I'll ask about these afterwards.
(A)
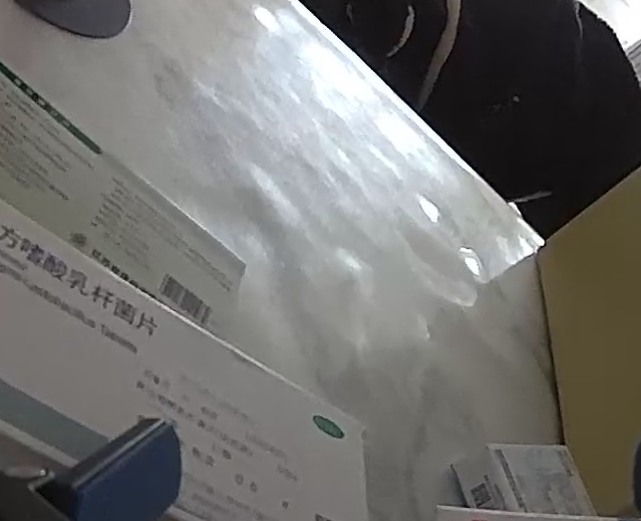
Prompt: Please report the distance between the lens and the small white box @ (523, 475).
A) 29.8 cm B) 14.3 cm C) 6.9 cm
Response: A

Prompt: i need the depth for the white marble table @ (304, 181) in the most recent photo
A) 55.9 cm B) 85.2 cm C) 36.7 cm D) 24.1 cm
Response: C

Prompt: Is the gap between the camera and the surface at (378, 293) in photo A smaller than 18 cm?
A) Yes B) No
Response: B

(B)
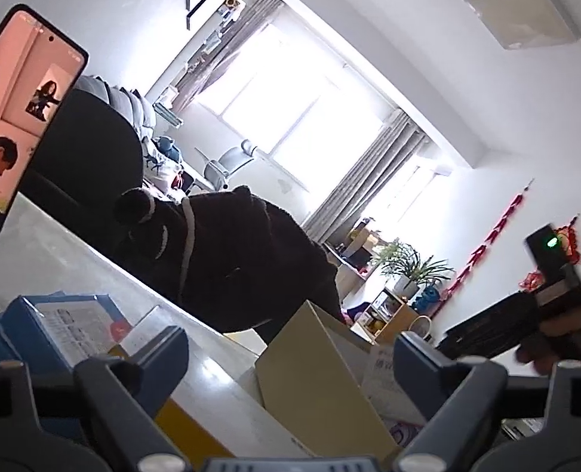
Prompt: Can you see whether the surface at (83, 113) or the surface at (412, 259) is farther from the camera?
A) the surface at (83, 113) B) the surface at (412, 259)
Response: B

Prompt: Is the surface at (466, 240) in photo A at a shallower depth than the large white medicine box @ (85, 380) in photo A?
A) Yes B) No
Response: B

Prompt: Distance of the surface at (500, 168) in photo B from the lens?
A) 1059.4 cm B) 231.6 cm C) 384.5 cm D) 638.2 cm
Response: C

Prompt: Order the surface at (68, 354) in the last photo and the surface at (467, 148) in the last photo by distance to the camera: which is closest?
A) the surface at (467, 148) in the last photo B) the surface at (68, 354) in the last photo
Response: B

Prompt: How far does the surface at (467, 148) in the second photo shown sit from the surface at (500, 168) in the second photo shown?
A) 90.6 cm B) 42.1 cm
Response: B

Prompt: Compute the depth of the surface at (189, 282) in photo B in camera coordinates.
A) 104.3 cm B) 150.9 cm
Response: A

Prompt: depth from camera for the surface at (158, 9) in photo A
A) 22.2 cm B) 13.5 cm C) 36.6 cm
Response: C

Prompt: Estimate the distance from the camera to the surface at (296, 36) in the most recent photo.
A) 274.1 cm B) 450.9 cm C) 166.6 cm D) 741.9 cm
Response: B

